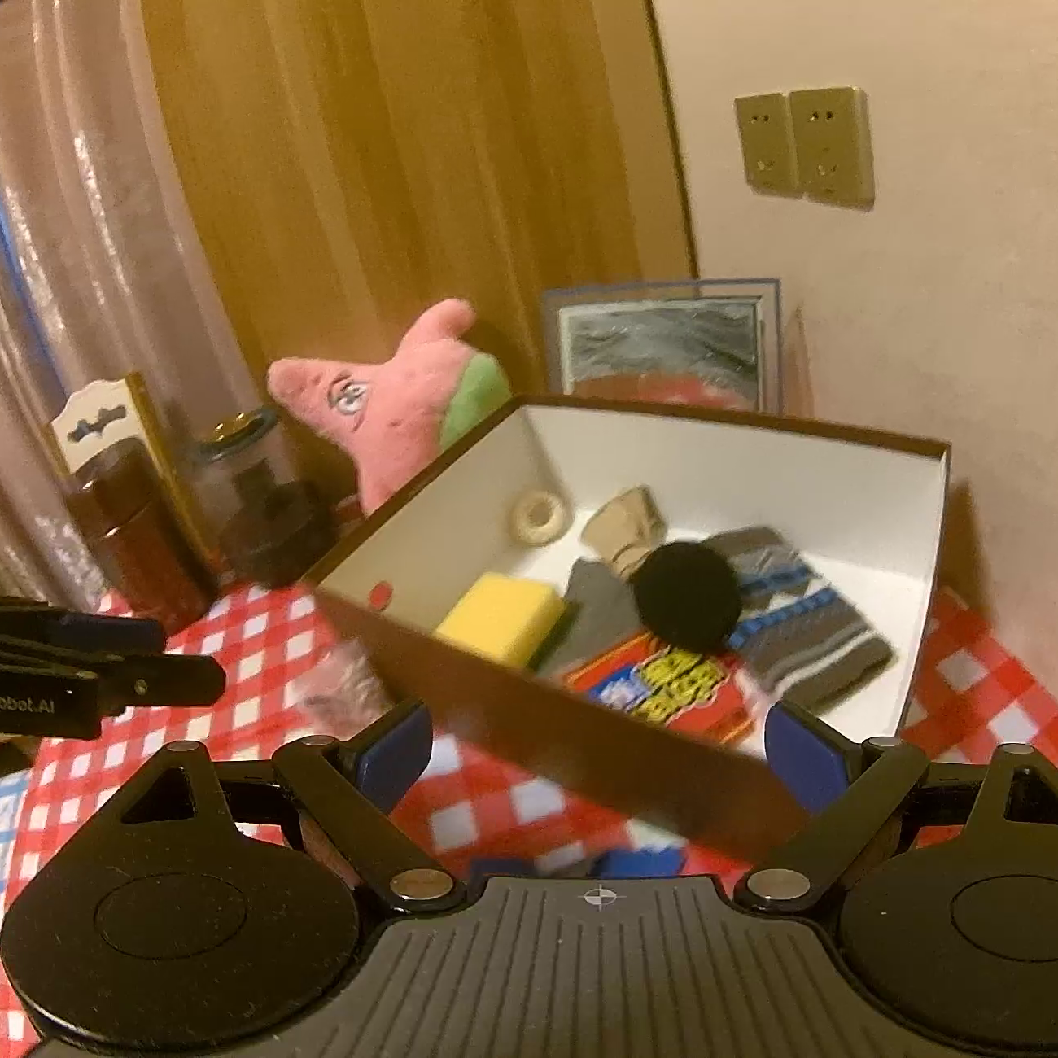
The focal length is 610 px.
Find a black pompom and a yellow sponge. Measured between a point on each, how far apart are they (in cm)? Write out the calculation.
Black pompom: pixel (684, 585), depth ~ 38.6 cm
Yellow sponge: pixel (503, 618), depth ~ 40.2 cm
Gap in the image plane ~ 12.0 cm
Depth gap = 40.2 - 38.6 = 1.6 cm
Total distance = sqrt(gap in the image plane**2 + depth gap**2) = sqrt(12.0**2 + 1.6**2) = 12.1 cm
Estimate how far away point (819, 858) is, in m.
0.062
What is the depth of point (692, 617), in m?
0.374
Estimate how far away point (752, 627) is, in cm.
36.0
